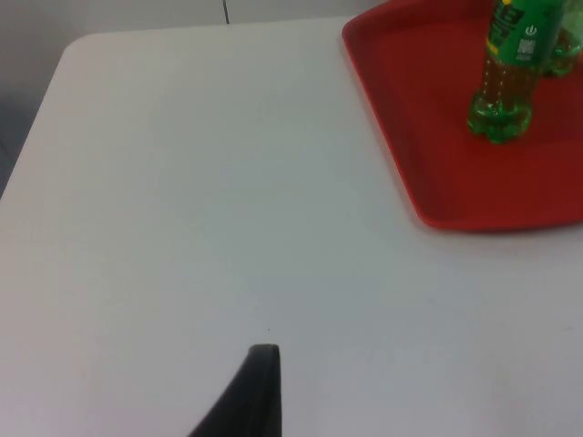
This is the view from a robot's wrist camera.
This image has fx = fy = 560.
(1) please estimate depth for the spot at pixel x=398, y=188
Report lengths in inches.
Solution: Depth: 20.9 in.
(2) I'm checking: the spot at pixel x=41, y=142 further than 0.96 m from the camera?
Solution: no
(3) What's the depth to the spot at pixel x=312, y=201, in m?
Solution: 0.526 m, roughly.
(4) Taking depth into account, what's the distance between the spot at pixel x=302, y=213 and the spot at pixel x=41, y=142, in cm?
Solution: Just about 30.2 cm.
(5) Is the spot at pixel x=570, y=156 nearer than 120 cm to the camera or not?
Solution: yes
